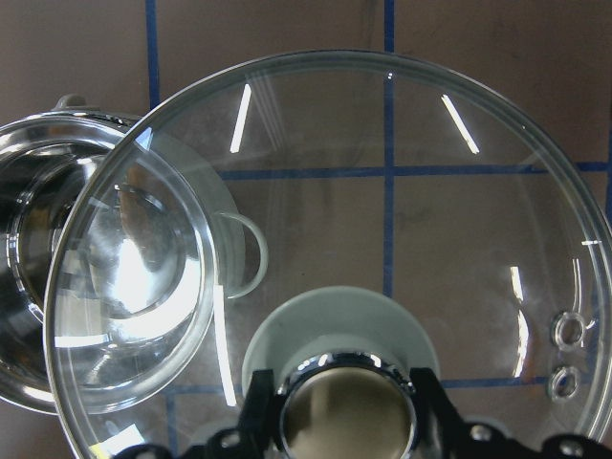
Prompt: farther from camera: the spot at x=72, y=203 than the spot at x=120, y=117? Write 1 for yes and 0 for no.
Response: 1

